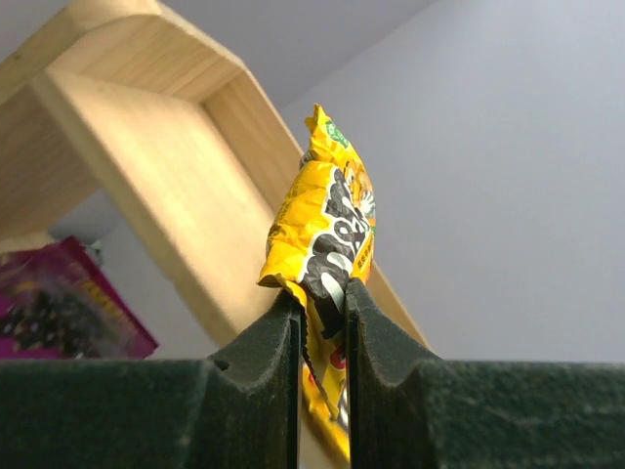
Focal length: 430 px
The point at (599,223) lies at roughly 58.8 cm from the camera.
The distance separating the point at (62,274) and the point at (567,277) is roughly 62.1 cm.
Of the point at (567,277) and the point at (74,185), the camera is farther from the point at (567,277).
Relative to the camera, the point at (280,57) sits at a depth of 67.1 cm.
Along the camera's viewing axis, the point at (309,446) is 22.3 cm out.
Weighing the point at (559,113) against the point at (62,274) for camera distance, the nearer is the point at (62,274).
